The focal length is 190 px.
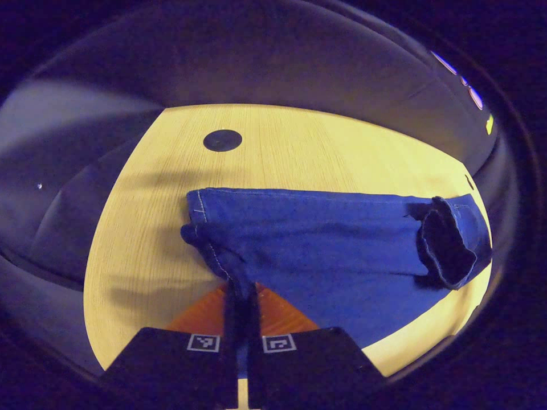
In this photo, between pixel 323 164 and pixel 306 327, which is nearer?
pixel 306 327

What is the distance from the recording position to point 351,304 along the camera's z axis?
131 millimetres

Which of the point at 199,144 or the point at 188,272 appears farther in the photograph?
the point at 199,144

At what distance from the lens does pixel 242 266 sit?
0.141 meters

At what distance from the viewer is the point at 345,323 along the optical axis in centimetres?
12.0

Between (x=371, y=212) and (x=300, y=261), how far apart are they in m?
0.103

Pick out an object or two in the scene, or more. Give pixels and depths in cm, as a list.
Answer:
- worktop [312, 142]: 24.9 cm

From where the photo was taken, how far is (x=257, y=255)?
147 millimetres

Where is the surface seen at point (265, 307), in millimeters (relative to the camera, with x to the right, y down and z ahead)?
(-3, 73, 98)

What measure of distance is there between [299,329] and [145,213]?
0.630 feet

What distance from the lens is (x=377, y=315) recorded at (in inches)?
4.95

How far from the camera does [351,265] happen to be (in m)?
0.154

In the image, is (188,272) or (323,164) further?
(323,164)

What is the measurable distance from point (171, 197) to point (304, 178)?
0.157m

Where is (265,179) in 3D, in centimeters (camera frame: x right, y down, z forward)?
(-0.9, -3.3, 20.6)

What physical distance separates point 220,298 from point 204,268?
0.050m

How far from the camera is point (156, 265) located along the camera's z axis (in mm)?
139

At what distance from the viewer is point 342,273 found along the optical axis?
148mm
